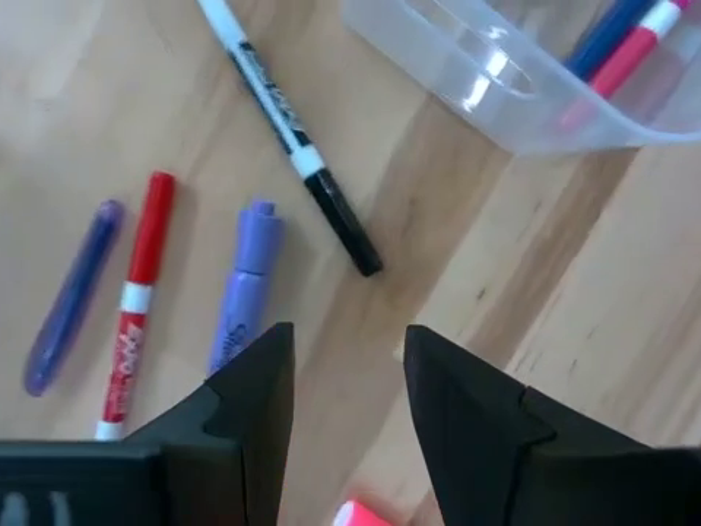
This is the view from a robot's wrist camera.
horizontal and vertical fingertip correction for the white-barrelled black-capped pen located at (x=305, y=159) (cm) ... 1.4 left / 3.2 up
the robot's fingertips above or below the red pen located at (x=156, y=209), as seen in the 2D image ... below
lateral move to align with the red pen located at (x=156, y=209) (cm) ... 7.5 left
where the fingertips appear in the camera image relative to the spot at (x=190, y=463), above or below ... above
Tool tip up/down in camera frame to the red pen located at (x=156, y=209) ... up
